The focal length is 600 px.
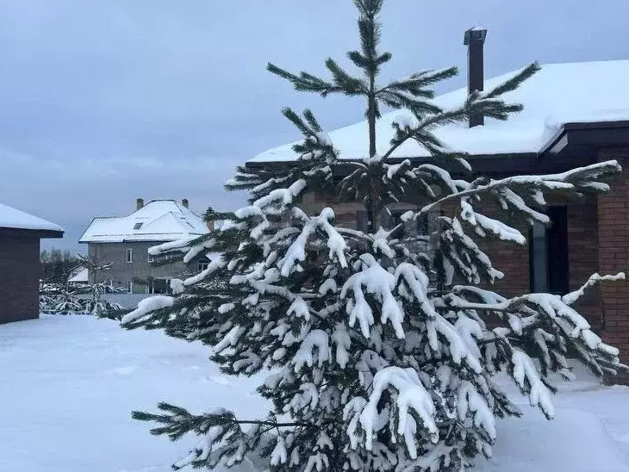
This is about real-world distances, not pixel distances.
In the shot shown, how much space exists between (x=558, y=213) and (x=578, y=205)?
36 cm

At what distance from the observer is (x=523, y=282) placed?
9.29m

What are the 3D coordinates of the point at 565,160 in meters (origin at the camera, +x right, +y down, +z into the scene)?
(3.71, -1.11, 8.60)

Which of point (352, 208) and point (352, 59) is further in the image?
point (352, 208)

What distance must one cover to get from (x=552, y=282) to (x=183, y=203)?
40815 mm

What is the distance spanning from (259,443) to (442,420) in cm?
145

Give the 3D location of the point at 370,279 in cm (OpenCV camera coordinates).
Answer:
(36, 28, 381)

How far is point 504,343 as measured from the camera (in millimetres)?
4058

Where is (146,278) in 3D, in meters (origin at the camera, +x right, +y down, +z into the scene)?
(-1.03, 0.26, 3.75)

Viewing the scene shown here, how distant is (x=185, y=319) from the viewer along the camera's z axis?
3.97 m

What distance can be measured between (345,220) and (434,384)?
3.79 meters

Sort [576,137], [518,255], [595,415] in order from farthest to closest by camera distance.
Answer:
[518,255], [576,137], [595,415]

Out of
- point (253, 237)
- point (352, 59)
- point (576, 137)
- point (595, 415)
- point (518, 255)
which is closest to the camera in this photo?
point (253, 237)

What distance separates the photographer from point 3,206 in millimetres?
20627

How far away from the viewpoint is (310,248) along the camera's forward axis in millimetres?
4205

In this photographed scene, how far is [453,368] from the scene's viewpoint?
13.2ft

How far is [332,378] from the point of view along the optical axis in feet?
12.9

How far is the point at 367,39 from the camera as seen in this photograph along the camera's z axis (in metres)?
4.36

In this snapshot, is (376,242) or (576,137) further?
(576,137)

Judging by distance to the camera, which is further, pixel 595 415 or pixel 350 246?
pixel 595 415

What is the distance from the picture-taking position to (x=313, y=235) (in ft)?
13.3

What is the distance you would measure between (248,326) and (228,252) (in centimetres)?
52

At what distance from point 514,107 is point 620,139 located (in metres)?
3.64
